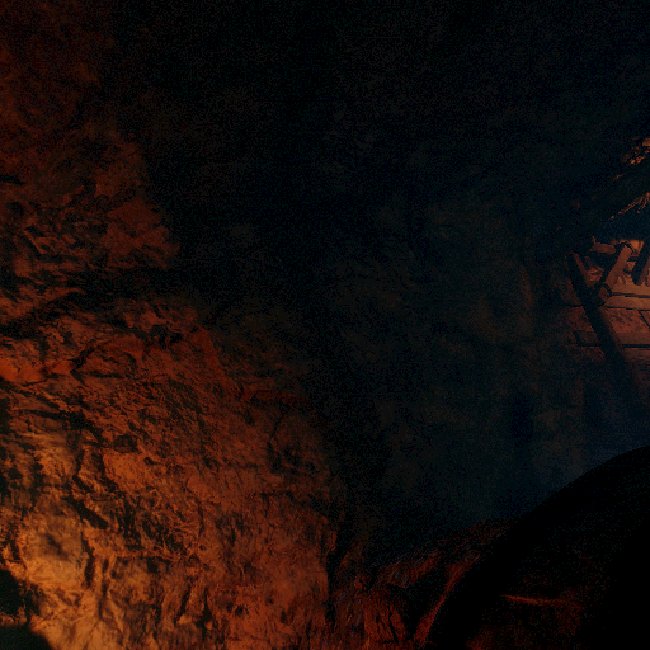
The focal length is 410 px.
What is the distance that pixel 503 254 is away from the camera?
20.3 ft

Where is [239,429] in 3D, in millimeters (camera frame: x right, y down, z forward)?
(-805, 1013, 3990)

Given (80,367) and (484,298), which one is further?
(484,298)

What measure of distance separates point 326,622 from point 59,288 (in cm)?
375

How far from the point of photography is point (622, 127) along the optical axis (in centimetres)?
521

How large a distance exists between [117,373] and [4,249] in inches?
57.7

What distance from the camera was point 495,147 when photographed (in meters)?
5.46

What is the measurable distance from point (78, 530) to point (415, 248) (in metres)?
5.01

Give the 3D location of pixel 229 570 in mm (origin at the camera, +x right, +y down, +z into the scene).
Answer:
(-796, 2090, 3511)

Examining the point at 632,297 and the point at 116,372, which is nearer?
the point at 116,372

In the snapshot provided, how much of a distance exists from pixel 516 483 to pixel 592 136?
15.7 ft

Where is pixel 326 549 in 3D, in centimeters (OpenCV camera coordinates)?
(3, 188, 340)

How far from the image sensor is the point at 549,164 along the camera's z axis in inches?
228

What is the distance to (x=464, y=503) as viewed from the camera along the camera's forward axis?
4.01 meters

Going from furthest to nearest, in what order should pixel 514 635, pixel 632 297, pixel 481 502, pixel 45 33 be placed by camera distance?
pixel 632 297 → pixel 481 502 → pixel 45 33 → pixel 514 635

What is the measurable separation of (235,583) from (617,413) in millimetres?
6048

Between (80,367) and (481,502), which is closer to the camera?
(80,367)

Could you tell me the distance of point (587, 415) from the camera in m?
5.96

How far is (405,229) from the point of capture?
5845 millimetres

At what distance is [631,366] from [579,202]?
9.32 feet

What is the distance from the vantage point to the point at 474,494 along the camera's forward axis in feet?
14.5

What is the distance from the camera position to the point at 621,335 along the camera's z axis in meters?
6.02

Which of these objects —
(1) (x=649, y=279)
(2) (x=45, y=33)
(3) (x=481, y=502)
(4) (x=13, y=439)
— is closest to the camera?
(2) (x=45, y=33)
